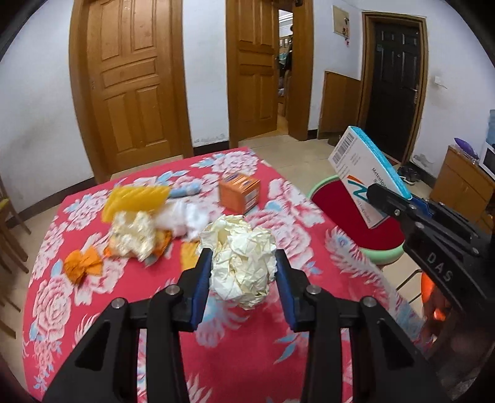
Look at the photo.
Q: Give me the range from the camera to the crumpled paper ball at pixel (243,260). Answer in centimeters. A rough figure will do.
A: Roughly 10cm
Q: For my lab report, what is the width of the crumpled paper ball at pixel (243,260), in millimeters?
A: Roughly 36mm
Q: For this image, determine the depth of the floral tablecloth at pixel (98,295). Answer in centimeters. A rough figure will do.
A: Roughly 17cm
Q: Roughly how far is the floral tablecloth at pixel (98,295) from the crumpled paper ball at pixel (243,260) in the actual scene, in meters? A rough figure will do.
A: Roughly 0.22m
